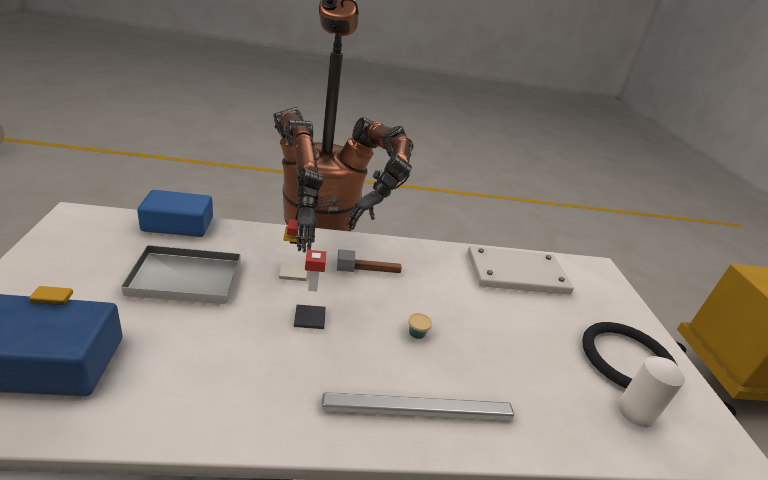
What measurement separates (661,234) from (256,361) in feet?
13.625

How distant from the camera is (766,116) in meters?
5.692

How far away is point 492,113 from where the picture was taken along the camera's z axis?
21.850 feet

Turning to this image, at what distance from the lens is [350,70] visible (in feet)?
24.279

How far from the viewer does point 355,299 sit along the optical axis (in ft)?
5.077

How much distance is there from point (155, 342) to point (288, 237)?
47.8cm

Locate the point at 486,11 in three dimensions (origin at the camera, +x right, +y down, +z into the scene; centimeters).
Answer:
(167.2, -372.8, 774.7)

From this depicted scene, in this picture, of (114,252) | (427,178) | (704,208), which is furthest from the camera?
(704,208)

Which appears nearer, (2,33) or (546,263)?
(546,263)

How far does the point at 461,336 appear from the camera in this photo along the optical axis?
1.480 meters

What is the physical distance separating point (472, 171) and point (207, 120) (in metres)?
2.732

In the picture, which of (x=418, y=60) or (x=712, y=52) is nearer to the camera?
(x=712, y=52)

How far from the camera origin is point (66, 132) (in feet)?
13.417

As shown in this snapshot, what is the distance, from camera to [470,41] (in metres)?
7.988

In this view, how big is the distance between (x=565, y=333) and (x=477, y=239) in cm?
213.6

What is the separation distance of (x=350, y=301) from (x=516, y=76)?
25.820ft

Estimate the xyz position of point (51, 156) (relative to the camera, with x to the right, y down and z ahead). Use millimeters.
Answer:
(-2595, -652, 3706)

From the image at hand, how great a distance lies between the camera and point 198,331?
1.326 meters

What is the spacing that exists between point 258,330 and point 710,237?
4.543 m

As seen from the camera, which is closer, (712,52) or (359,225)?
(359,225)

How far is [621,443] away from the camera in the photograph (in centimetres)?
123.7

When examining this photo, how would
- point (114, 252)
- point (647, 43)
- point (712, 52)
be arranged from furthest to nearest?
1. point (647, 43)
2. point (712, 52)
3. point (114, 252)

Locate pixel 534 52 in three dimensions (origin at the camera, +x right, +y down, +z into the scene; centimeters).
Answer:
(258.3, -321.8, 814.9)
